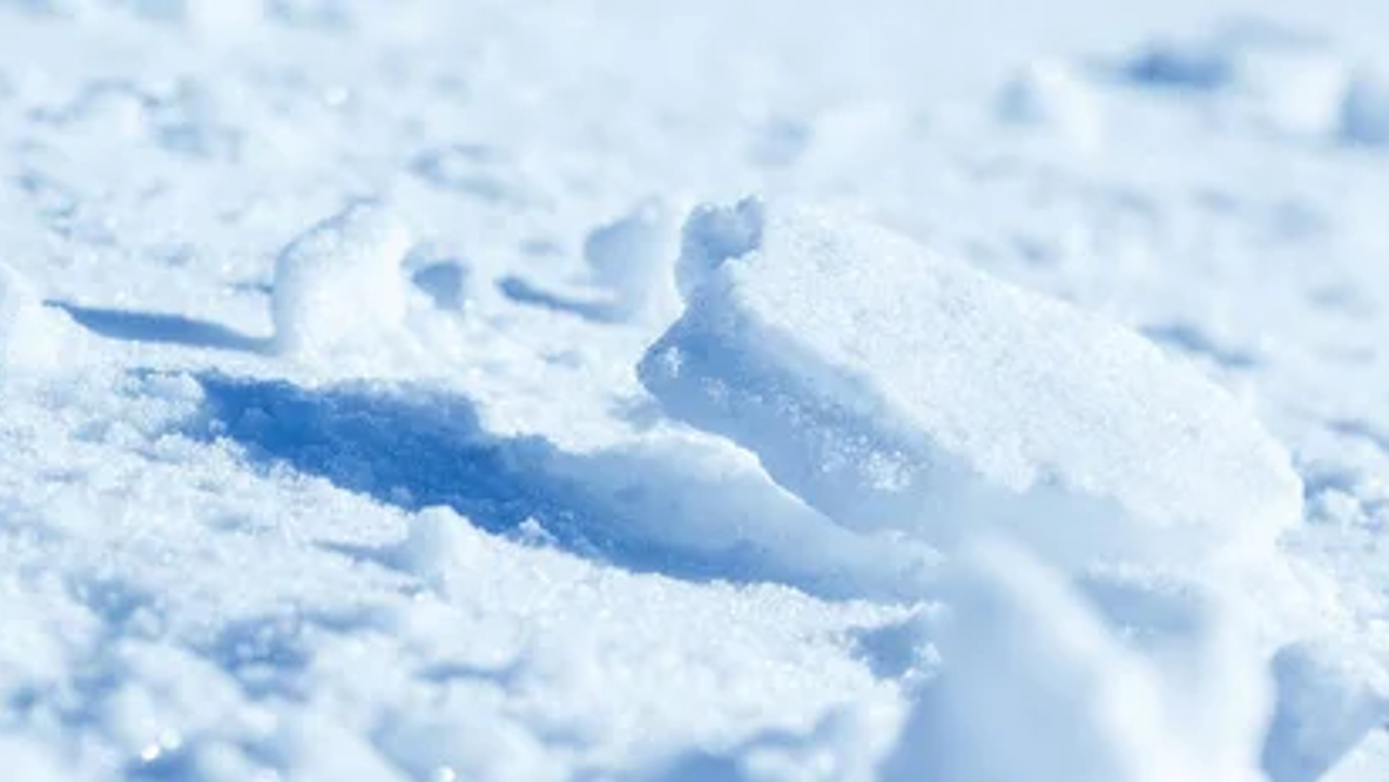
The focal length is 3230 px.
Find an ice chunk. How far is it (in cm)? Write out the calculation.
Location: (959, 399)
Endpoints: (689, 305), (1296, 514)
Size in pixels = √((1296 − 689)² + (514 − 305)²) = 642 px
Actual size ≈ 12.0 cm
Depth = focal length × actual size / size in pixels = 3230 × 12.0 / 642 = 60.4 cm
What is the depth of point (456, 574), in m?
0.583
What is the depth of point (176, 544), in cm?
58.1
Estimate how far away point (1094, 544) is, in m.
0.592
